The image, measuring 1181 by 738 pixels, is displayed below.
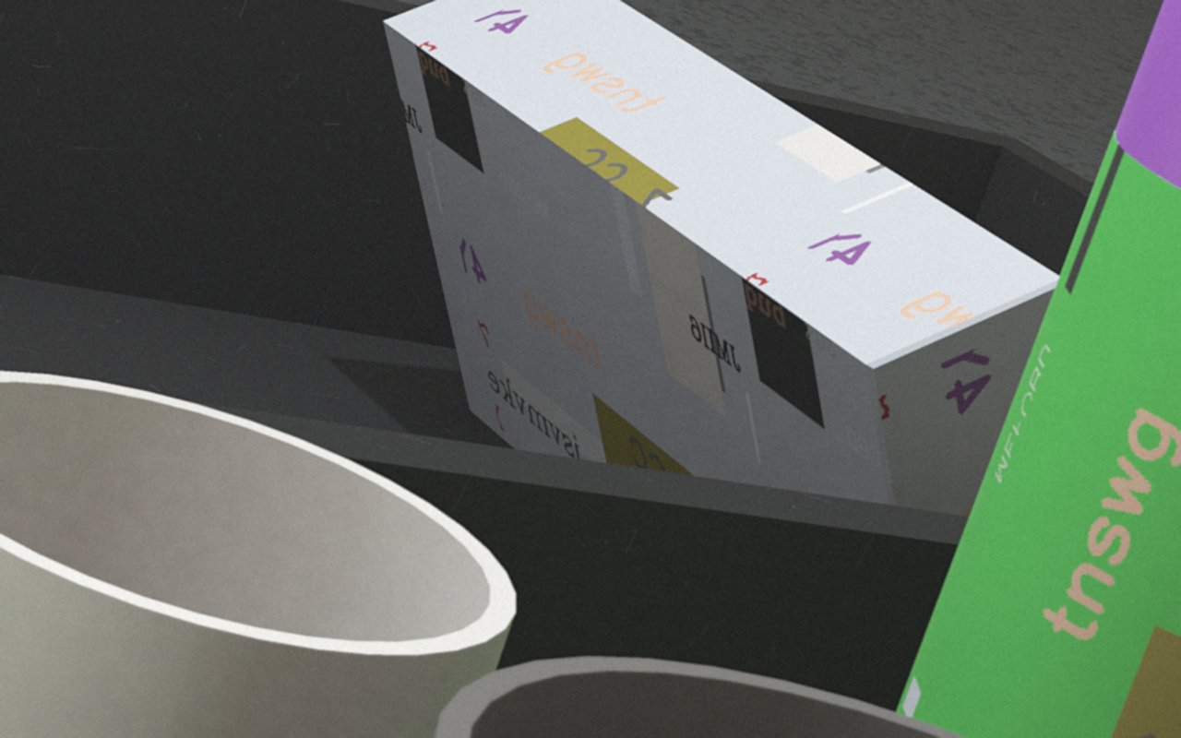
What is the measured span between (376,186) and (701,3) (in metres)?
0.656

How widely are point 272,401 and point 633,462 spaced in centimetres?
8.2

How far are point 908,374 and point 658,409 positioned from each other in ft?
0.316

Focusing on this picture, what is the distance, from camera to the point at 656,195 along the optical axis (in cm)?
66.9

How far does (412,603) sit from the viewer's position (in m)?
0.446

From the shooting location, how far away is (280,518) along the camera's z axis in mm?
456

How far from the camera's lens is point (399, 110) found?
812 mm

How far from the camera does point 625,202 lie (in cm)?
67.4

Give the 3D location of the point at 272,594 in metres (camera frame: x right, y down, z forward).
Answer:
(-0.039, 0.028, 0.458)

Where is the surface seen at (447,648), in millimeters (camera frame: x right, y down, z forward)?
(-15, 30, 403)

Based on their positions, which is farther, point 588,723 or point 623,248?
point 623,248

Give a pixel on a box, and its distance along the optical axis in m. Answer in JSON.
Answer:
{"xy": [698, 265], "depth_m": 0.654}

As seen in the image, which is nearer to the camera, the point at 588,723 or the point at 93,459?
the point at 588,723

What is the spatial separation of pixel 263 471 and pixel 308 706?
0.068m

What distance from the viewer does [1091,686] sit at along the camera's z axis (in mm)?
438

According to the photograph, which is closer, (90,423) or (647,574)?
(90,423)

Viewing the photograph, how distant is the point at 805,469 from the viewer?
2.121 feet

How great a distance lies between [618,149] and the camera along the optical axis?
687mm
